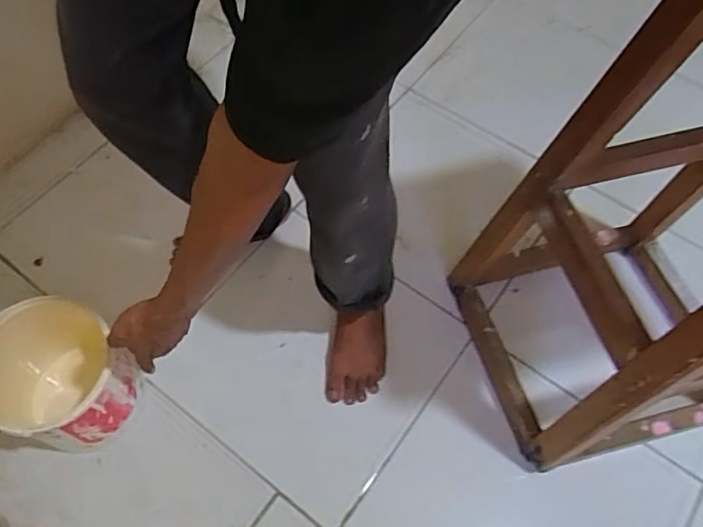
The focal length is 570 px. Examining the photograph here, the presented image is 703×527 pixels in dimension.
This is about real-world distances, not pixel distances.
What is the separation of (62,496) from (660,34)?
35.37 inches

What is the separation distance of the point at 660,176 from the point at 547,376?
1.126 ft

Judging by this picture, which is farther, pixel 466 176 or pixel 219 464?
pixel 466 176

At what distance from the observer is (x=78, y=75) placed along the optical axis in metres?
0.607

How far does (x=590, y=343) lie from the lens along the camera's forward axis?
34.99 inches

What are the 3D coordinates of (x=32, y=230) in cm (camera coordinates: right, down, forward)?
(-55.8, -5.8, 98.0)

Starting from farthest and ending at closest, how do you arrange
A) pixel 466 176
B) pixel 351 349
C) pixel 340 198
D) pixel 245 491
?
pixel 466 176 > pixel 351 349 > pixel 245 491 > pixel 340 198

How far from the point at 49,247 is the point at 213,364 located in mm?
366

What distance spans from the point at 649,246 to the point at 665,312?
0.109 meters

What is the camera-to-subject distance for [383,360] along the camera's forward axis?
0.901 metres

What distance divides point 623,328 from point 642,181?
0.384m

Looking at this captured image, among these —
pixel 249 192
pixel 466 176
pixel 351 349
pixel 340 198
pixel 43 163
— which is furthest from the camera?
pixel 466 176

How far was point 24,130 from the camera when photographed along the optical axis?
1.026 meters

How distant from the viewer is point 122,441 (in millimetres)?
831

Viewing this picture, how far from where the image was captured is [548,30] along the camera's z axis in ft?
4.020

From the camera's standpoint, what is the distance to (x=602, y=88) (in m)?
0.569

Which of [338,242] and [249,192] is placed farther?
[338,242]

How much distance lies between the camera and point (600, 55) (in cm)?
110.4

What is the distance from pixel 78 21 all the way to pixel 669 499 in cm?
98.8

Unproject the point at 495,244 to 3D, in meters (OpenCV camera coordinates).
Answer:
(0.195, -0.026, 0.790)

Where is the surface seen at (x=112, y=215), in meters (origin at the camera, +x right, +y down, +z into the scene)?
(-0.427, -0.086, 1.008)

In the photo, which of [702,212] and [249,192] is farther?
[702,212]

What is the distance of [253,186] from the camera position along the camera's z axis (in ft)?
1.466
